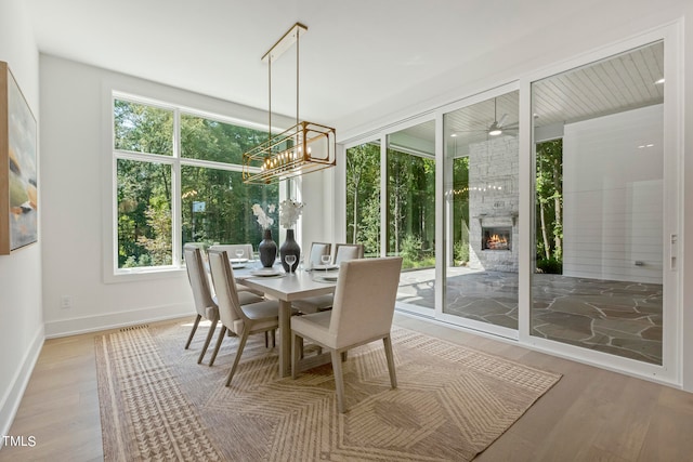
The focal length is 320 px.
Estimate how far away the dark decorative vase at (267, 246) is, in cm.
308.6
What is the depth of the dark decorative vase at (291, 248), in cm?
291.6
